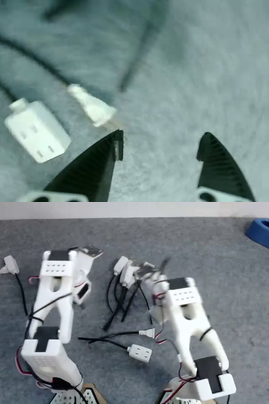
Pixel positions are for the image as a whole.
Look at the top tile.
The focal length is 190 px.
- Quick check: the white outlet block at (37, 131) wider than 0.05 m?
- No.
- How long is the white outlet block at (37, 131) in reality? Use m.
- 0.059 m.
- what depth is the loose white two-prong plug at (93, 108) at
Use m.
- 0.160 m.
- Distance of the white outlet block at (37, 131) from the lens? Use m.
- 0.162 m.
